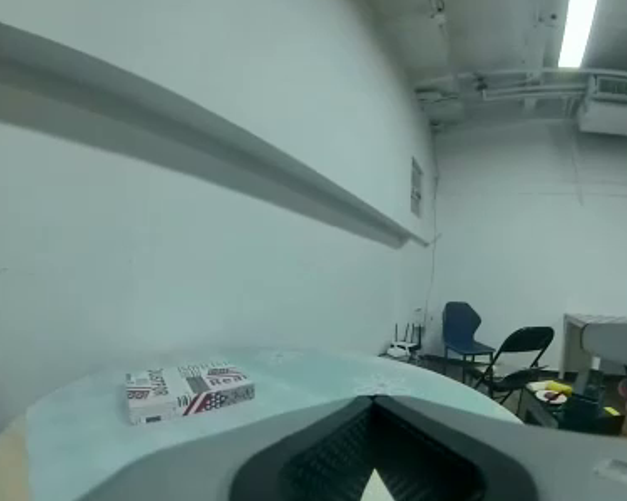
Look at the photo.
<question>Would you say the striped box at 190,389 is behind pixel 374,352, depth-wise, from the camera's view? Answer yes or no.</question>
<answer>no</answer>
<question>Please tell me the depth of pixel 319,247 as seen from the camera.</question>
<answer>Depth: 141.9 cm.</answer>
<question>Distance of pixel 205,156 from camera < 200 cm? Answer yes or no.</question>
<answer>yes</answer>
<question>Find the distance between pixel 374,352 and the striped box at 190,389.</question>
<answer>Roughly 176.2 cm in a straight line.</answer>
<question>Of pixel 252,371 and pixel 196,332, which lies nearer to the camera?</question>
<answer>The closer one is pixel 252,371.</answer>
